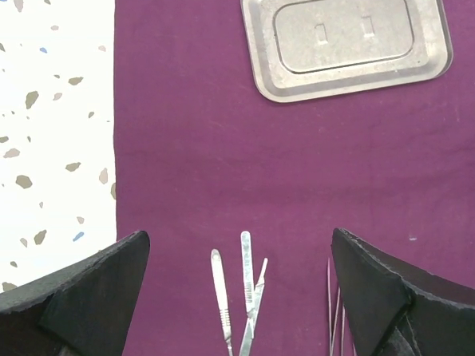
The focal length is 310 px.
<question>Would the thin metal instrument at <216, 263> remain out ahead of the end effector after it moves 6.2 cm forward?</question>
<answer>Yep.</answer>
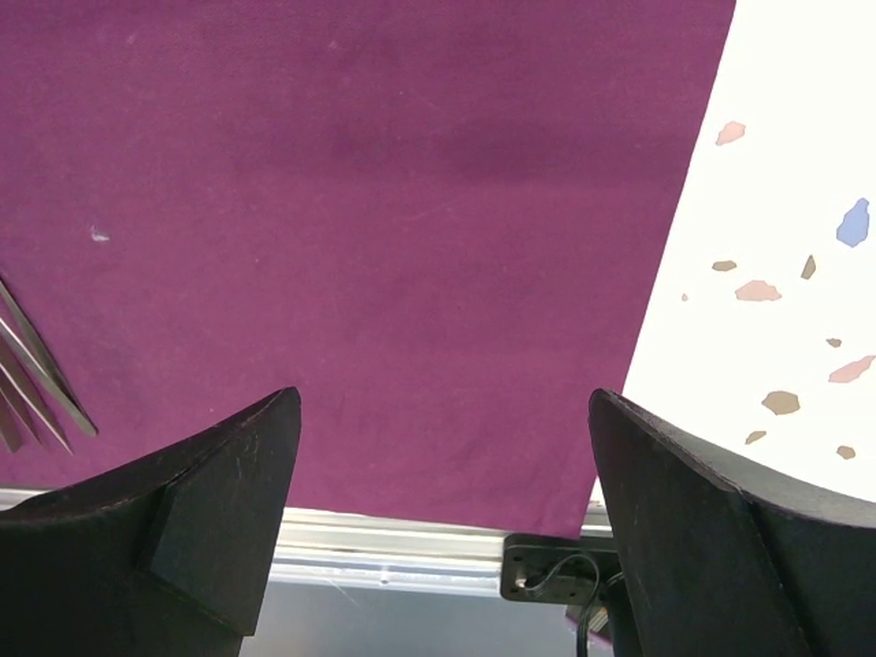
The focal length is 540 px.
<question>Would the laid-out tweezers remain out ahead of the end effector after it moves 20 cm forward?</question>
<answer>Nope.</answer>
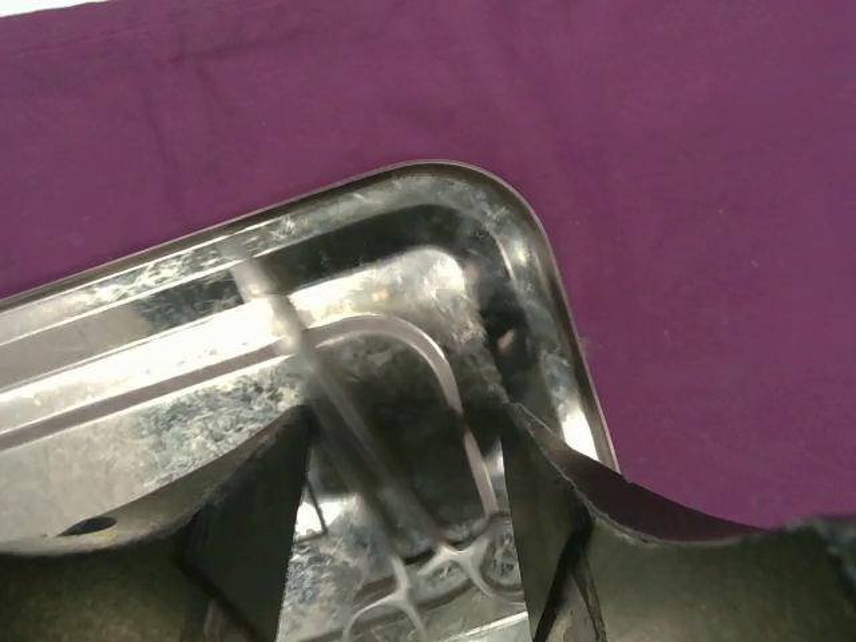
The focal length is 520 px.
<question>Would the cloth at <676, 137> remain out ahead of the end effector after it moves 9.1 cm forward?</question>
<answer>Nope.</answer>
